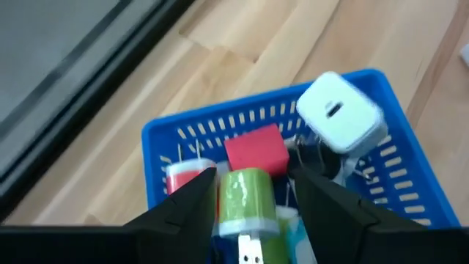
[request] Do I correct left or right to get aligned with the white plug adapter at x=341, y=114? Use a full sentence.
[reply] Horizontally, the white plug adapter at x=341, y=114 is offset from the gripper to the right.
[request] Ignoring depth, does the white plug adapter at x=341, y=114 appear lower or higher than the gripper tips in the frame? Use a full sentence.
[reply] The white plug adapter at x=341, y=114 is higher in the frame.
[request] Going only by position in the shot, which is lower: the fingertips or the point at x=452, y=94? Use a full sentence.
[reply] In the shot, the fingertips appear lower than the point at x=452, y=94.
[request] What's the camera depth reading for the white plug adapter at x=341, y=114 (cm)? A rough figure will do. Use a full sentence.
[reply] The estimated depth of the white plug adapter at x=341, y=114 from the camera is 11 centimetres.
